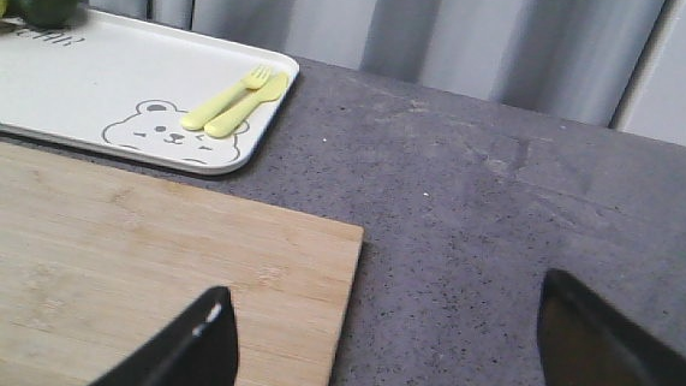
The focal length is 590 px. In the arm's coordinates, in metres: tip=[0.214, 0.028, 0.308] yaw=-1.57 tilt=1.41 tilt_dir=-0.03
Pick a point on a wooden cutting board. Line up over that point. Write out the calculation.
Wooden cutting board: pixel (111, 249)
Spot straight below the gripper: below the image
Gap right in the image ≈ -0.147 m
Gap up in the image ≈ 0.210 m
Image right, in the arm's axes = (cos(yaw), sin(yaw)) = (cos(-1.57), sin(-1.57)) = (0.001, -1.000)
Image up, in the arm's axes = (-sin(yaw), cos(yaw)) = (1.000, 0.001)
Move = gap right * image right + gap up * image up = -0.147 * (0.001, -1.000) + 0.210 * (1.000, 0.001) = (0.210, 0.147) m
Goal = tip + move = (0.214, 0.028) + (0.210, 0.147) = (0.424, 0.175) m
Length of the move = sqrt(0.210^2 + 0.147^2) = 0.256 m
Lined up to begin with (within 0.02 m)? 0.256 >= 0.02, so no
